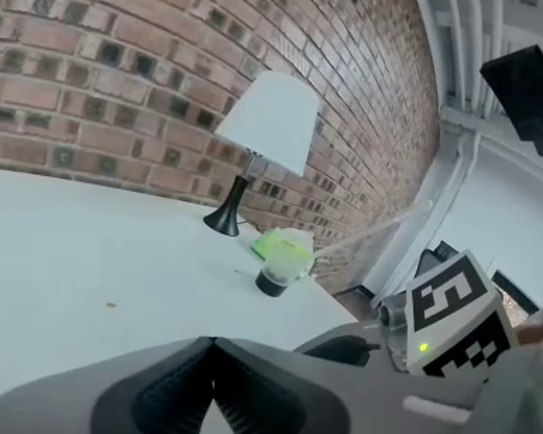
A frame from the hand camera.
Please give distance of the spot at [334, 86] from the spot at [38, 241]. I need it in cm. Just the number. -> 97.8
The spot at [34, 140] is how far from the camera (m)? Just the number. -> 0.244
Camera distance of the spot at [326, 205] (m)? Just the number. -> 1.152
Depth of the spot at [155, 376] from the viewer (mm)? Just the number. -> 52
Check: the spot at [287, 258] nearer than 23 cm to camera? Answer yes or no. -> No.
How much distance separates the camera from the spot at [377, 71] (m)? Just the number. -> 0.939
